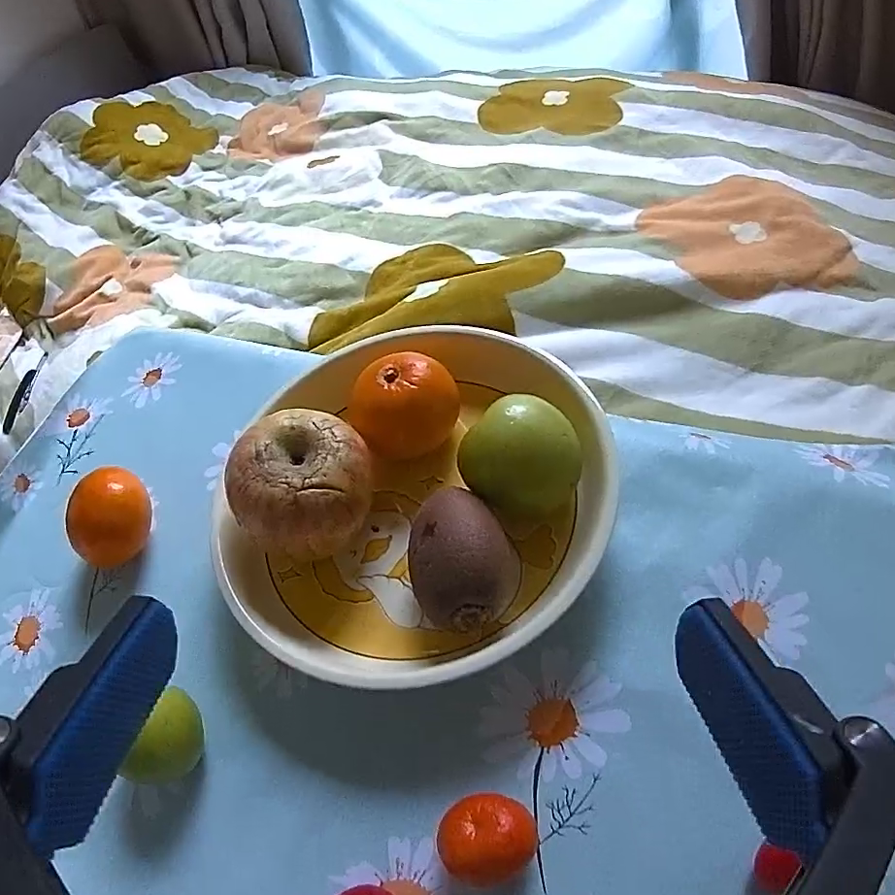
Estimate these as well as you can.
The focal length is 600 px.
**Question:** Suppose I rotate this shot 90° counterclockwise to make it portrait. Will the wrinkled apple at x=299, y=482 sit lower or higher in the frame than the kiwi?
**Answer:** Lower

**Question:** If the wrinkled apple at x=299, y=482 got shoved away from the green apple at x=522, y=453, would it move to the right from the camera's view?
**Answer:** No

